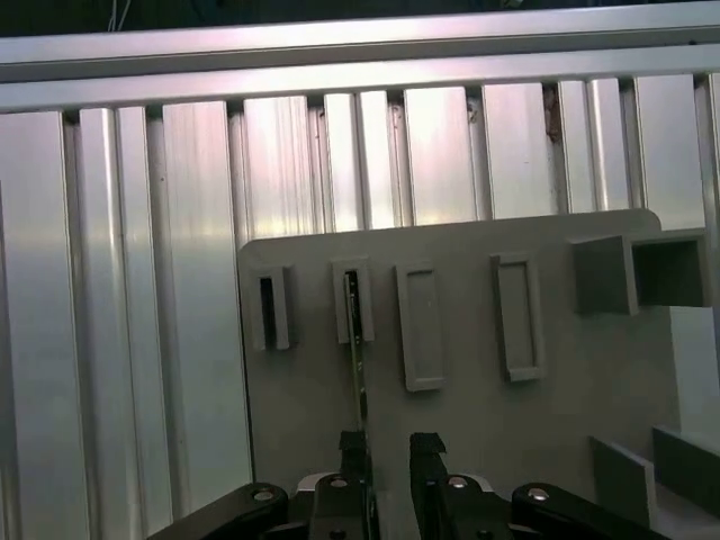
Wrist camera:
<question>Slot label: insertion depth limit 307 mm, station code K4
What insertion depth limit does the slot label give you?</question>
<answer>307 mm</answer>
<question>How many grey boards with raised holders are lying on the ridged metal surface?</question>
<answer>There is one grey board.</answer>
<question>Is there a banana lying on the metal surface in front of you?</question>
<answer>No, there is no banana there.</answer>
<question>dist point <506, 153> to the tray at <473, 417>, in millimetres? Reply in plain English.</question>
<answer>Roughly 131 mm in a straight line.</answer>
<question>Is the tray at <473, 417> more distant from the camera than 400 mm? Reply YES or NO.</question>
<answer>NO.</answer>
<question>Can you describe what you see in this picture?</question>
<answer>A grey board with several raised slots and holders sits on a ridged silver metal surface, with black gripper fingers at the bottom of the view and a thin, flat item standing in one of the slots.</answer>
